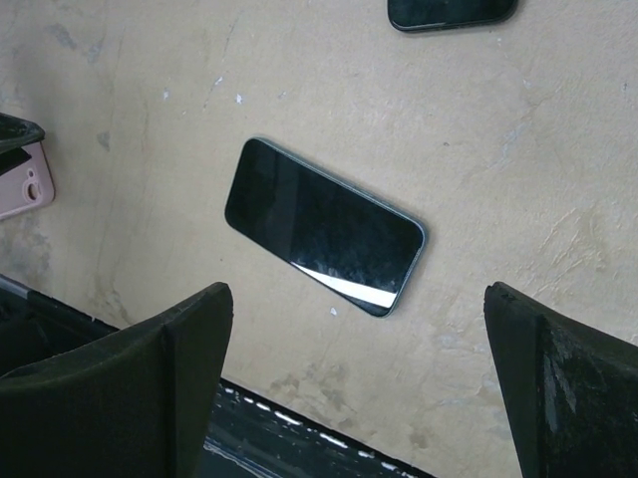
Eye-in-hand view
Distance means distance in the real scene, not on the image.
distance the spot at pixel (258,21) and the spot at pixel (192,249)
18.0 cm.
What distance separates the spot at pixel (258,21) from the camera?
29.4 cm.
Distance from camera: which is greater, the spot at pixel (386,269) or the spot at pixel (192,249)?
The spot at pixel (192,249).
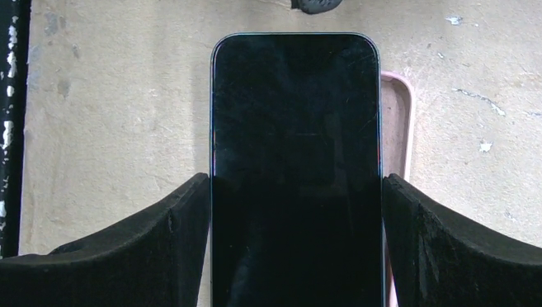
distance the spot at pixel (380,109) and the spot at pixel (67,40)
16.3 cm.
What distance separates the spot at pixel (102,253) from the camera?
7.3 cm.
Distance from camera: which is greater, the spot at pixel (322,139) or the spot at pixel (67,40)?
The spot at pixel (67,40).
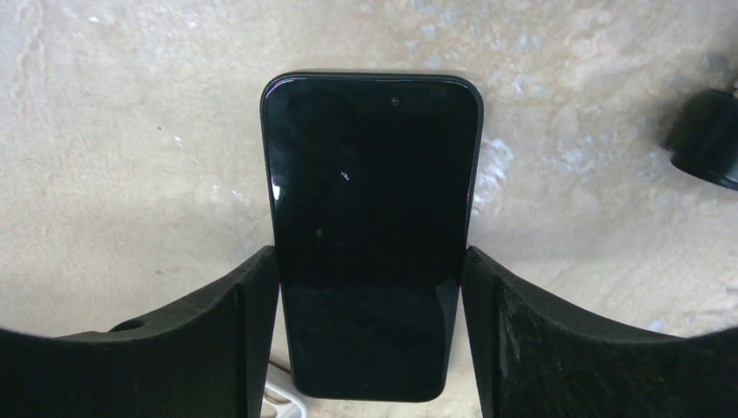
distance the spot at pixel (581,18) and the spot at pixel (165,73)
13.3 cm.
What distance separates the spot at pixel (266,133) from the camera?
12.5 cm.
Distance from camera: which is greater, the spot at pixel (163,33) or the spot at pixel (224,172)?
The spot at pixel (224,172).
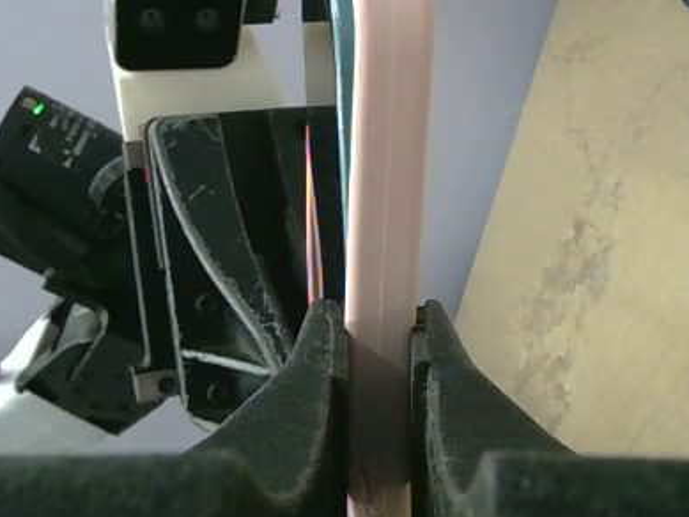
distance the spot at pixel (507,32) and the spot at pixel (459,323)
27.7 cm.
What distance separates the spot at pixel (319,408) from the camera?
9.3 cm.
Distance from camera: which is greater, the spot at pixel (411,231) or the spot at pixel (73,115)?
The spot at pixel (73,115).
